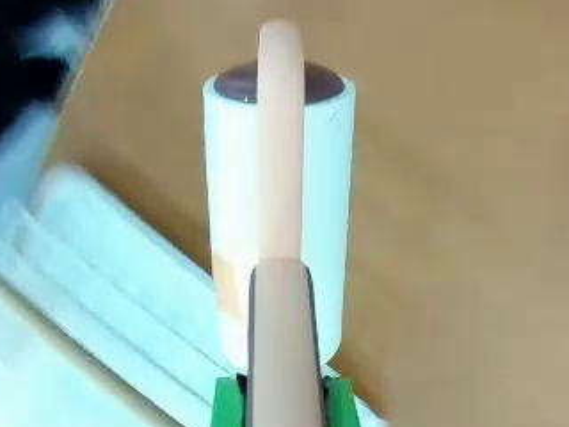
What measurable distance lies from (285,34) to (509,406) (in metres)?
0.370

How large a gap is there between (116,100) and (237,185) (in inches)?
10.07

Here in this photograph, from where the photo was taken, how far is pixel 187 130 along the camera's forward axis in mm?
419

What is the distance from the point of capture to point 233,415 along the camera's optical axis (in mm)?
142

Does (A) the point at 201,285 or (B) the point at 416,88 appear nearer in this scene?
(B) the point at 416,88

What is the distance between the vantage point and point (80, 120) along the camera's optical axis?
44.1 cm

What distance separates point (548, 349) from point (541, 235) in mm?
89

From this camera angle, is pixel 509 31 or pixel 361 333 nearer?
pixel 509 31

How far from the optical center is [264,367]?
0.145 meters

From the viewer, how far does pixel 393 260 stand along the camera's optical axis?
44.2cm

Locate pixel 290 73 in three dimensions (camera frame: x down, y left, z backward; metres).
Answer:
(-0.041, -0.002, -0.185)

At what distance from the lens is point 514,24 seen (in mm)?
357

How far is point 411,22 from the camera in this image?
1.240ft

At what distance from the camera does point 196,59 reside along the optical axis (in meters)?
0.404

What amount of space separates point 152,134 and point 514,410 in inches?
13.13

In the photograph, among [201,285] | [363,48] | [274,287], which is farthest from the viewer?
[201,285]

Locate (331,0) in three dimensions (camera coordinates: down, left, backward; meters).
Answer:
(-0.133, -0.029, -0.389)
